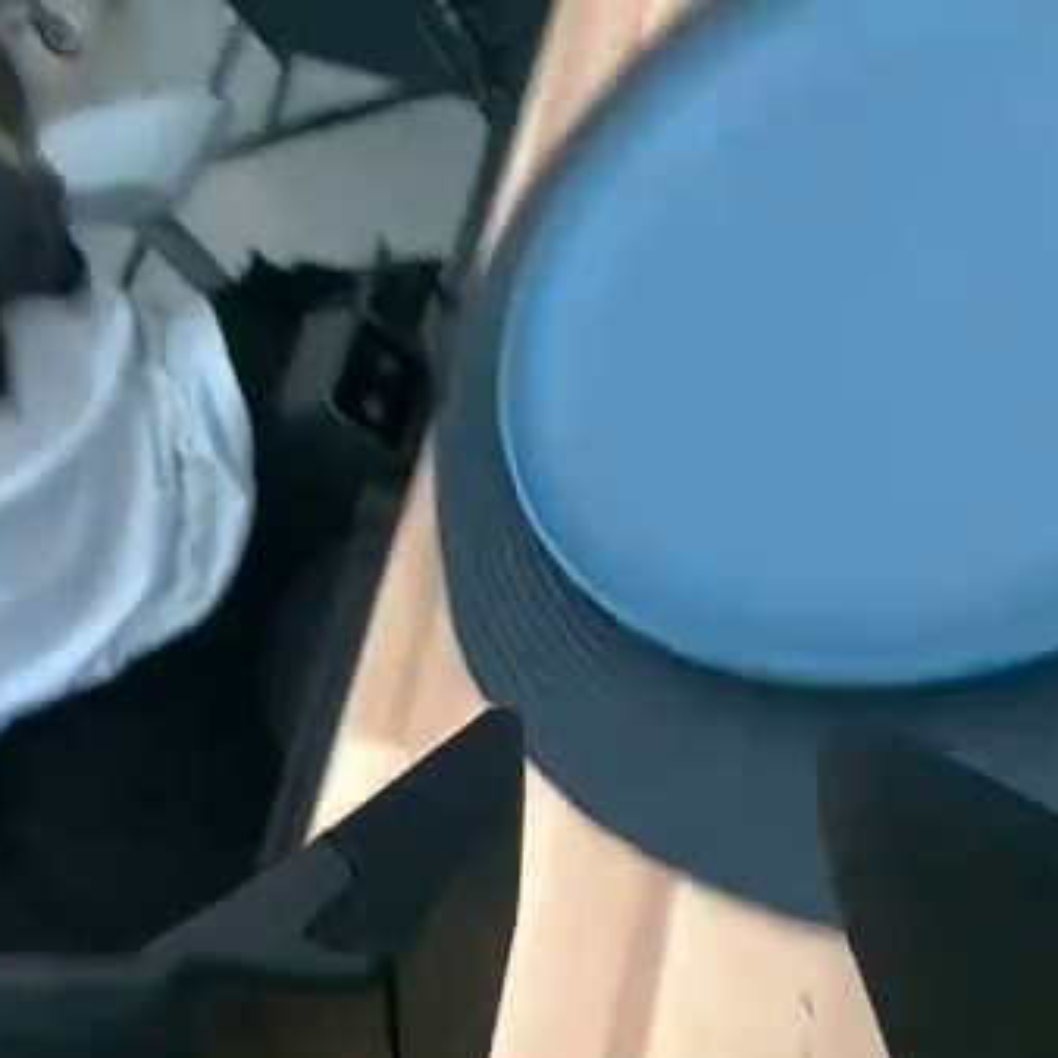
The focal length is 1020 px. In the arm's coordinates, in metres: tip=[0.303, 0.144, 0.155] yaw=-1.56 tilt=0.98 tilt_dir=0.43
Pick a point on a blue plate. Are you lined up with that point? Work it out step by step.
Blue plate: at (990, 327)
Spot straight below the gripper: (982, 946)
Error right in the picture ≈ 0.034 m
Error up in the picture ≈ 0.163 m
Picture right, in the arm's axes = (cos(yaw), sin(yaw)) = (cos(-1.56), sin(-1.56)) = (0.011, -1.000)
Picture up, in the arm's axes = (-sin(yaw), cos(yaw)) = (1.000, 0.011)
Move = error right × picture right + error up × picture up = 0.034 × (0.011, -1.000) + 0.163 × (1.000, 0.011) = (0.163, -0.032) m
New position = tip + move = (0.303, 0.144) + (0.163, -0.032) = (0.466, 0.112) m
Length of the move = √(0.163² + (-0.032)²) = 0.166 m
Lined up (within 0.02 m)? 0.166 ≥ 0.02, so no
